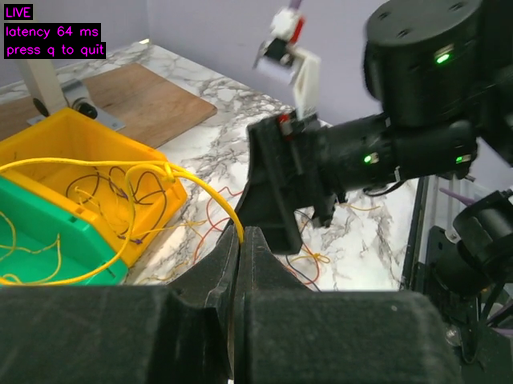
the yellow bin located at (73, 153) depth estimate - 413 mm.
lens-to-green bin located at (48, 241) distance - 328 mm.
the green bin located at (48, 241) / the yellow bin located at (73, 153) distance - 137 mm.
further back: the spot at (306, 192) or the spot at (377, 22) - The spot at (306, 192).
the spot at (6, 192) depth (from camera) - 294 mm.
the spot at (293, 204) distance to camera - 238 mm.
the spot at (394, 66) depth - 172 mm.
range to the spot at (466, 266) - 396 mm.
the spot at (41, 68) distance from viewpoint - 382 mm.
